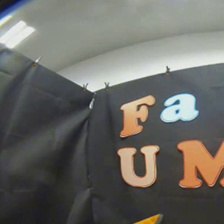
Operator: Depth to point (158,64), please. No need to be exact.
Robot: I'd say 192 centimeters.
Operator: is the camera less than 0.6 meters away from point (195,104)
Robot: No
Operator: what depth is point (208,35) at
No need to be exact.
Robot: About 178 centimeters.
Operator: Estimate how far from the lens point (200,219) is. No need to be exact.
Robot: Depth: 71 centimeters.
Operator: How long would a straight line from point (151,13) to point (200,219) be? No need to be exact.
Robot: I'd say 216 centimeters.
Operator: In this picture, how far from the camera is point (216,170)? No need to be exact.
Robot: That's 75 centimeters.
